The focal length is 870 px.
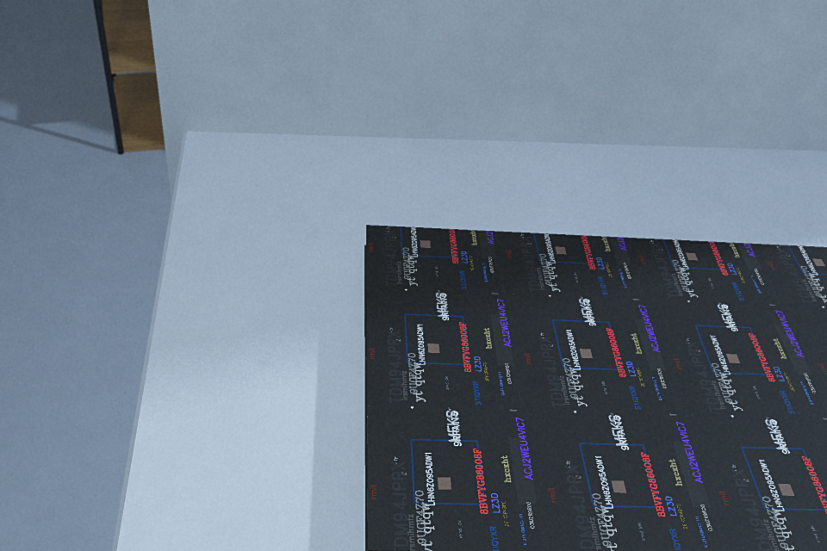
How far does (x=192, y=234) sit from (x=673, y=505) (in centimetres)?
23.4

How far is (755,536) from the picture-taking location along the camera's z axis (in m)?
0.294

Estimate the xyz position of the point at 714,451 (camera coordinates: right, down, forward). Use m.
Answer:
(0.110, 0.065, 0.319)

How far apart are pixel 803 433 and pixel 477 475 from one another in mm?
129

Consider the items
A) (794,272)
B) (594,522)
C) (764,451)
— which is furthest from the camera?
(794,272)

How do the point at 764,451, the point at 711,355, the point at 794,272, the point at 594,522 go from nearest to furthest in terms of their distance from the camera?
the point at 594,522, the point at 764,451, the point at 711,355, the point at 794,272

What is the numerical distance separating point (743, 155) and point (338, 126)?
22.8 centimetres

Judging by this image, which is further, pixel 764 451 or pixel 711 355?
pixel 711 355

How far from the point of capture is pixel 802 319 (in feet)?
1.229

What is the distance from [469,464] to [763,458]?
0.360ft

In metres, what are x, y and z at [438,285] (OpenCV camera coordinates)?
(0.011, 0.004, 0.368)

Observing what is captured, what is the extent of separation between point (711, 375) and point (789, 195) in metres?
0.166

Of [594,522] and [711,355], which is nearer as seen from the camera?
[594,522]

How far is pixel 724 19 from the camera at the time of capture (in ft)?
1.425

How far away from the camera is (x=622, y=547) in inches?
11.27

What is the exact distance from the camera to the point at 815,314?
37.8cm

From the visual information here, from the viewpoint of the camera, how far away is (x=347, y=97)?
17.56 inches

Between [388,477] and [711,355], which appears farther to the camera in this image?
[711,355]

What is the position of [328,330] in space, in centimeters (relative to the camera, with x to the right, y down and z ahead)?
(-3.5, 2.3, 36.1)

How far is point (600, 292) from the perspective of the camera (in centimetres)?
37.4

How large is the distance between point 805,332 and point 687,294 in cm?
5.1

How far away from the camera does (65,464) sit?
3.585 feet

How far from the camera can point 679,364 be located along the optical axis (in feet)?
1.143
